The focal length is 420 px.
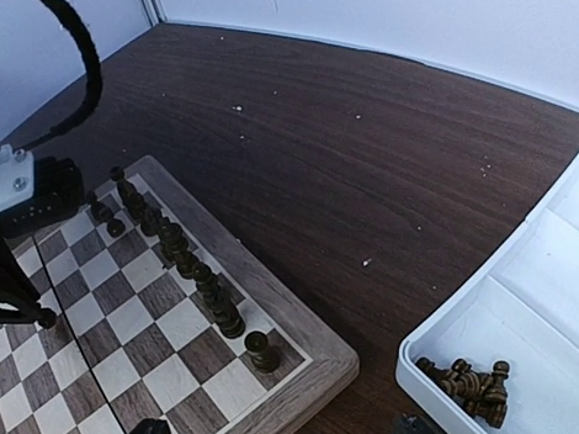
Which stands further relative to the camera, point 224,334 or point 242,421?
point 224,334

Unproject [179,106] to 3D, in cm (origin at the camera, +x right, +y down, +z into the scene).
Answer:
(-13.6, -13.7, 49.5)

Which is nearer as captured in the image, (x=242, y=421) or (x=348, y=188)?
(x=242, y=421)

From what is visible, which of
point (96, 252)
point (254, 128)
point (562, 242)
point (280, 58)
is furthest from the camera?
point (280, 58)

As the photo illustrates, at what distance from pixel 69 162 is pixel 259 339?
0.142 meters

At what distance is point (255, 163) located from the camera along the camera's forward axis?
402mm

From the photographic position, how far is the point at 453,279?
288 millimetres

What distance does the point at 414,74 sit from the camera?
0.462 meters

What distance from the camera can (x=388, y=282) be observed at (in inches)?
11.62

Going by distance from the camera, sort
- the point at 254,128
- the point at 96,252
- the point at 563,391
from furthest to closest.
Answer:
the point at 254,128 > the point at 96,252 > the point at 563,391

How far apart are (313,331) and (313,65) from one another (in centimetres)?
36.3

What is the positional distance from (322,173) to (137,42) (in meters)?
0.507

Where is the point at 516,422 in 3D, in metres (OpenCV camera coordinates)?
(0.141, 0.126, 0.210)

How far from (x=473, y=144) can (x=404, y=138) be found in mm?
69

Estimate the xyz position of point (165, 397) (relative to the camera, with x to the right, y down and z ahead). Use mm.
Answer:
(-77, 113, 237)

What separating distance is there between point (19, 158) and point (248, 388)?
0.186m

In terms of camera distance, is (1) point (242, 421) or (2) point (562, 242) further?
(2) point (562, 242)

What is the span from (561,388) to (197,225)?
0.960 feet

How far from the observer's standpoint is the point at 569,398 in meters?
0.209

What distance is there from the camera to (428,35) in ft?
1.554

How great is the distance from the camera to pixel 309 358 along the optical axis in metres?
0.243

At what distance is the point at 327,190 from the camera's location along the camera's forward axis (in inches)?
14.34

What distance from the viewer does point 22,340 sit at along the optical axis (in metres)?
0.277
